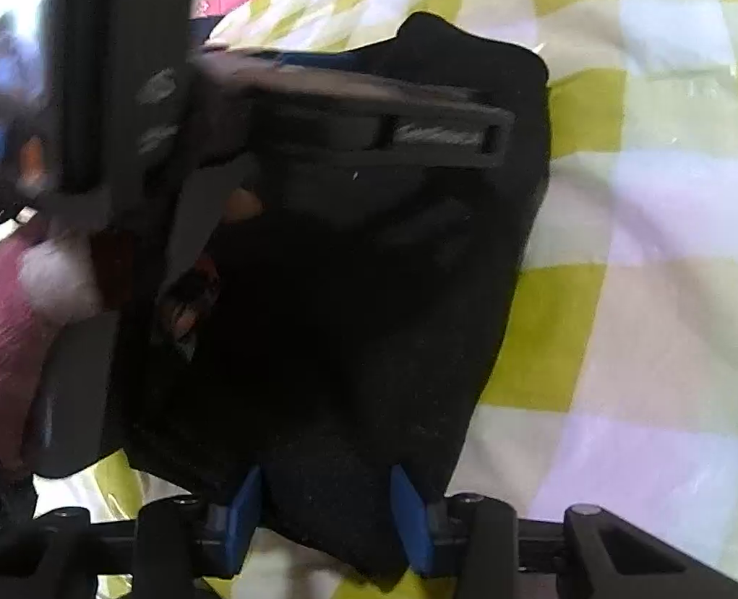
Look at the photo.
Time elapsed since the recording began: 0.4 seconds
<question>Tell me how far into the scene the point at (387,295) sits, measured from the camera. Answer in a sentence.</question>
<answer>The estimated depth of the point at (387,295) from the camera is 188 millimetres.</answer>
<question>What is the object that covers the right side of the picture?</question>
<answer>It is a checked sheet or cloth in yellow-green, white and pale pink.</answer>
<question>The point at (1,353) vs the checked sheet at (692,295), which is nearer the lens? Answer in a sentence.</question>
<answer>Looking at the point at (1,353) and the checked sheet at (692,295), what sits nearer the lens is the point at (1,353).</answer>
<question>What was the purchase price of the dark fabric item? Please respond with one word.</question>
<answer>Unknown</answer>
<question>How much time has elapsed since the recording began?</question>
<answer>0.4 seconds</answer>
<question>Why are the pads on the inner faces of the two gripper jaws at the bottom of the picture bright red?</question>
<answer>The pads on those gripper jaws are blue rather than red.</answer>
